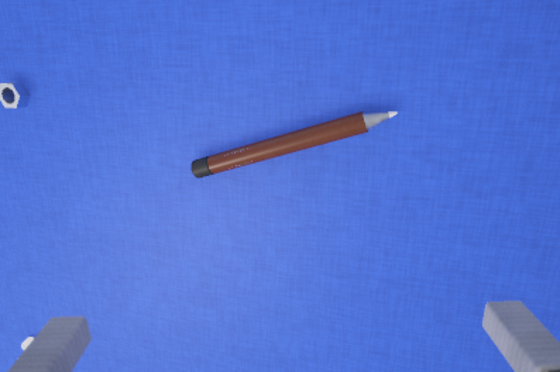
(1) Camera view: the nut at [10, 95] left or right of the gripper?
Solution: Left.
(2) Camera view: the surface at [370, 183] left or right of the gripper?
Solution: Right.
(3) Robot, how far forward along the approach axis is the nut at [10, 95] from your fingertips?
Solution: 0.23 metres.
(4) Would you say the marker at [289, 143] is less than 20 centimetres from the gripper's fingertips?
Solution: Yep.
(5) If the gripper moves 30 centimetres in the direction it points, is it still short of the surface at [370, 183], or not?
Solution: Nope.
